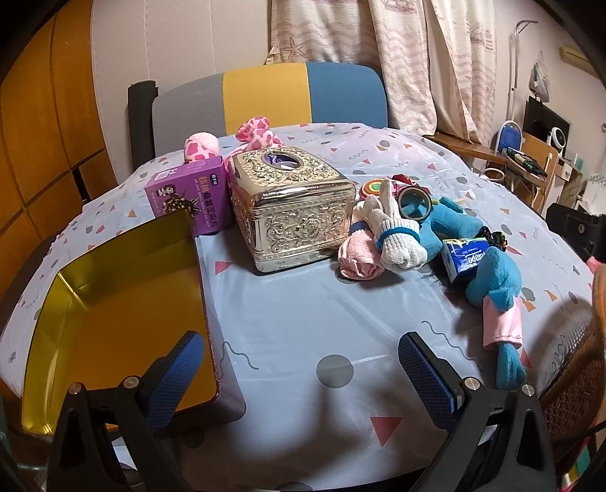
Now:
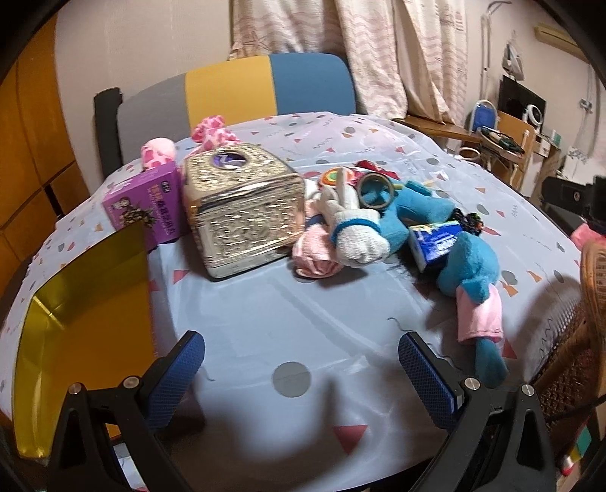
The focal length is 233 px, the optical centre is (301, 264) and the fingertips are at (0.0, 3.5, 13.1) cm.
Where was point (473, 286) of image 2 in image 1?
[499, 296]
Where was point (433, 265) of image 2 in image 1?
[463, 276]
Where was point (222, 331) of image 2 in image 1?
[265, 324]
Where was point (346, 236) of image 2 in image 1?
[391, 242]
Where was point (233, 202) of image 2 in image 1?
[289, 200]
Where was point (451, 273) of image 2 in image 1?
[479, 284]
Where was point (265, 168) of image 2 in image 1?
[319, 172]
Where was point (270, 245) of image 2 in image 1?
[318, 245]
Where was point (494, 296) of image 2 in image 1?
[516, 307]
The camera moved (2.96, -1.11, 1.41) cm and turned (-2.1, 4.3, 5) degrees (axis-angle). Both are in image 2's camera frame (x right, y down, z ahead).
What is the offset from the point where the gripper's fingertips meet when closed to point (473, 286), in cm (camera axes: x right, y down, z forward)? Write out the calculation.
Match in image 1: (499, 296)
Lens distortion: noticeable, but triangulation still works here
Without the rotation = (499, 296) rotated by (2.1, -4.3, -5) degrees = (472, 270)
Shift in y = 270 − 286 = -16 px
Pixels from centre = 270 − 264 = 6 px
Depth = (focal length × move down − pixels from centre × move ahead) / shift = (233 × (-1.11) − 6 × 1.41) / (-16) = (-258.63 − 8.46) / (-16) = -267.09 / (-16) = 16.7 cm
Right of the camera ≈ 15.5 cm
Down from the camera ≈ 2.0 cm
From the fingertips = (right, down, depth) − fingertips = (15.5, 2.0, 16.7) − (0.0, 3.5, 13.1) = (15.5, -1.5, 3.6) cm
Between the fingers? no
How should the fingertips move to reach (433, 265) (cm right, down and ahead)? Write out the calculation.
Match in image 1: (463, 276)
Lens distortion: noticeable, but triangulation still works here
Without the rotation = (463, 276) rotated by (2.1, -4.3, -5) degrees = (438, 254)
Shift in y = 254 − 265 = -11 px
Pixels from centre = 254 − 264 = -10 px
Depth = (focal length × move down − pixels from centre × move ahead) / shift = (233 × (-1.11) − (-10) × 1.41) / (-11) = (-258.63 − (-14.1)) / (-11) = -244.53 / (-11) = 22.2 cm
Right of the camera ≈ 14.2 cm
Down from the camera ≈ 0.1 cm
From the fingertips = (right, down, depth) − fingertips = (14.2, 0.1, 22.2) − (0.0, 3.5, 13.1) = (14.2, -3.4, 9.1) cm
Between the fingers? no
